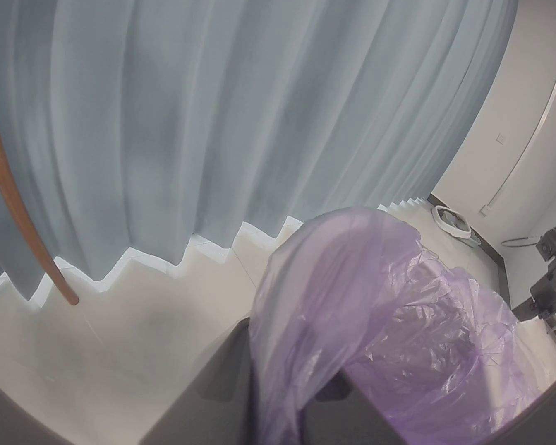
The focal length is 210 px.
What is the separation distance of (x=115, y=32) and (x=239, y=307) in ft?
2.148

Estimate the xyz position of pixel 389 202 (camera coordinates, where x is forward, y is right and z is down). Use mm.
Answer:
(1324, 731, -125)

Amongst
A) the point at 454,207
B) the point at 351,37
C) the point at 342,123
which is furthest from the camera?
the point at 454,207

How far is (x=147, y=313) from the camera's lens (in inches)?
17.89

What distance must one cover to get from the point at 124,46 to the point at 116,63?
0.103 feet

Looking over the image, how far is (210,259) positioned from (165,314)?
0.720 feet

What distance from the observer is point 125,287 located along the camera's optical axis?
18.68 inches

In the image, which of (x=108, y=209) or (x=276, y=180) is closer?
(x=108, y=209)

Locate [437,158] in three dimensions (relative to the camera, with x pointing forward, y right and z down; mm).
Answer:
(1341, 1190, -456)

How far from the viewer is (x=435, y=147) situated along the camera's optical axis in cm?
118.2

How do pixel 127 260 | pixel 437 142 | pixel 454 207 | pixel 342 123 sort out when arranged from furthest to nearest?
1. pixel 454 207
2. pixel 437 142
3. pixel 342 123
4. pixel 127 260

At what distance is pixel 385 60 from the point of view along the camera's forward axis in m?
0.499

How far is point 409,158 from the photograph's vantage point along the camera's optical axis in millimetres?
1054

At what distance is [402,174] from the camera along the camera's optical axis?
1.140m

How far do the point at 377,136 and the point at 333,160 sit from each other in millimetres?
221

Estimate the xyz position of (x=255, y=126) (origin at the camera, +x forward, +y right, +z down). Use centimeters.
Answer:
(41.2, -4.4, -19.7)

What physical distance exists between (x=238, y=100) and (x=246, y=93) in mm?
22

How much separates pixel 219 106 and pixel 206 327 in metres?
0.515

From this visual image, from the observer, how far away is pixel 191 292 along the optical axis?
0.546 metres

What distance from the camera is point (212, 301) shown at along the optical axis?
1.815 ft

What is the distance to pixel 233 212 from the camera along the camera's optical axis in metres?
0.573

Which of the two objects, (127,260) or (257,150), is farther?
(127,260)

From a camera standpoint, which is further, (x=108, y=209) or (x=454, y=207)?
(x=454, y=207)
